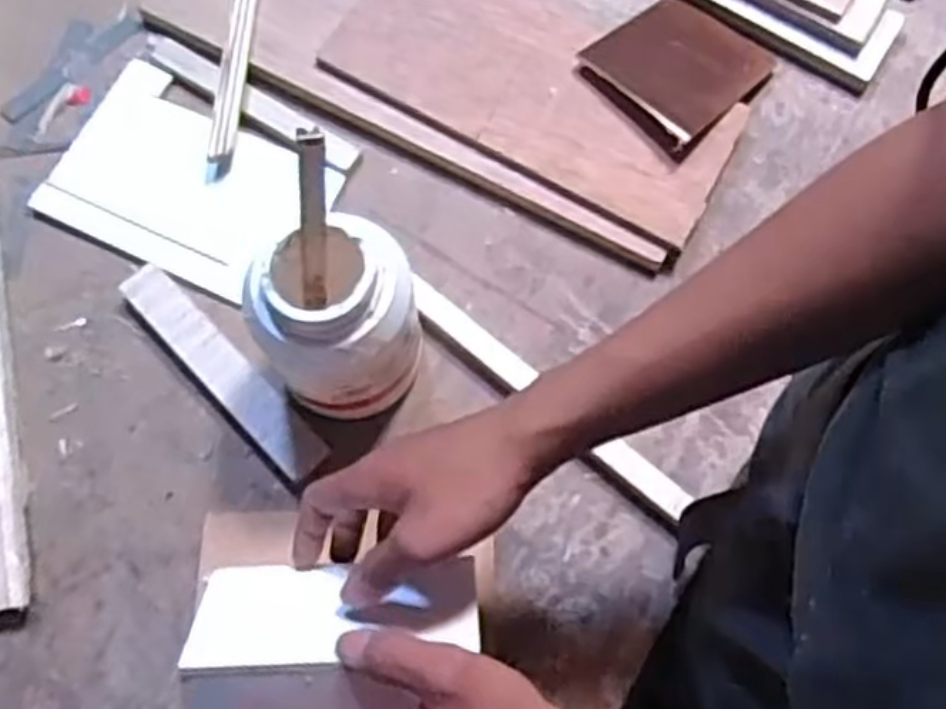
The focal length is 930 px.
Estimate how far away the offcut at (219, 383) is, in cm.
62.6
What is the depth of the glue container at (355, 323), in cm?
56.7
